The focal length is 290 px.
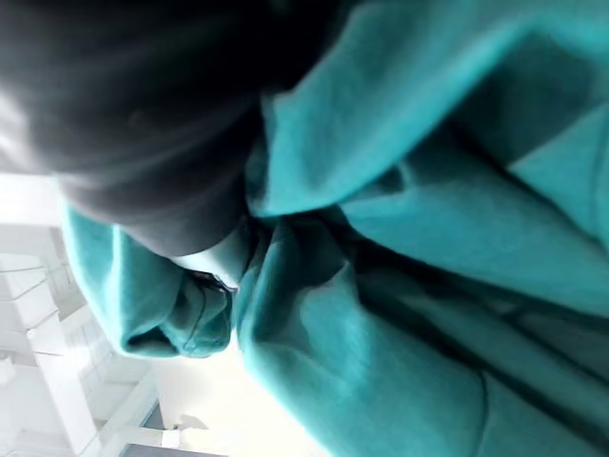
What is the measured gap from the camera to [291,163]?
6.0cm

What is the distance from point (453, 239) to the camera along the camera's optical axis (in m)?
0.063

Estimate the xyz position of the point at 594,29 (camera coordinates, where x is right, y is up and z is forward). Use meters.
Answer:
(0.041, 0.029, 0.038)

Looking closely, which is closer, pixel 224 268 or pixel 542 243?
pixel 542 243

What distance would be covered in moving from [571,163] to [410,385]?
0.172 feet

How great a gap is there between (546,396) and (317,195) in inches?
2.64

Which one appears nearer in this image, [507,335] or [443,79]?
[443,79]

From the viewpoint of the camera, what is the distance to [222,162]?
0.061 meters

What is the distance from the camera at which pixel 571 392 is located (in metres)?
0.061

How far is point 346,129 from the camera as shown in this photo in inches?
2.14

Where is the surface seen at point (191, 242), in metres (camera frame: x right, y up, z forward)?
(-0.025, -0.001, 0.069)

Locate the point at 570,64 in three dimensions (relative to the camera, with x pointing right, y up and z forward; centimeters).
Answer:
(4.2, 2.7, 4.3)

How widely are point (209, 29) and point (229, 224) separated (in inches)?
1.55

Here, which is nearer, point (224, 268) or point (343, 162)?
point (343, 162)

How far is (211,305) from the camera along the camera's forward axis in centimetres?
9.5

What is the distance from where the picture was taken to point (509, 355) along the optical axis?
2.56 inches

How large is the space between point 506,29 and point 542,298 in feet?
0.178

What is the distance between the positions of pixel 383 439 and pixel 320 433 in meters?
0.014

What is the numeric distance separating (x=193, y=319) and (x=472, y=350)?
0.079m

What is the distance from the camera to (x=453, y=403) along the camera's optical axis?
62 mm

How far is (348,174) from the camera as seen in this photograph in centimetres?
5.8
